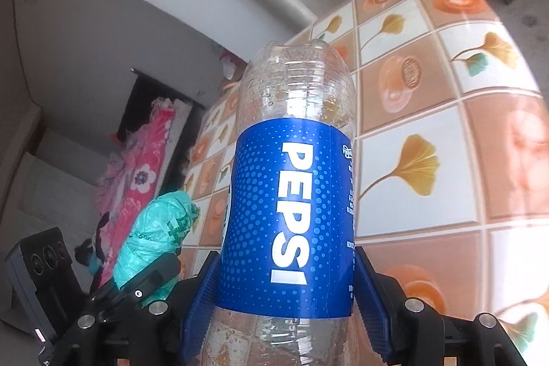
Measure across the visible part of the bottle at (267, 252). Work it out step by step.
True span ≈ 5.3 cm
Edge pixels: (221, 253), (353, 252)
Apparent span = √((353 − 221)² + (253 − 252)²) = 132 px
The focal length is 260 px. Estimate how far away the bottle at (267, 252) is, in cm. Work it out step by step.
Depth = focal length × true span / apparent span = 260 × 5.3 / 132 = 10.4 cm
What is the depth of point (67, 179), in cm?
282.0
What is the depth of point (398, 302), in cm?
7.5
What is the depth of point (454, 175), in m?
0.152
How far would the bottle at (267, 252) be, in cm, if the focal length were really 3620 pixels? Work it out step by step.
Depth = focal length × true span / apparent span = 3620 × 5.3 / 132 = 145.3 cm
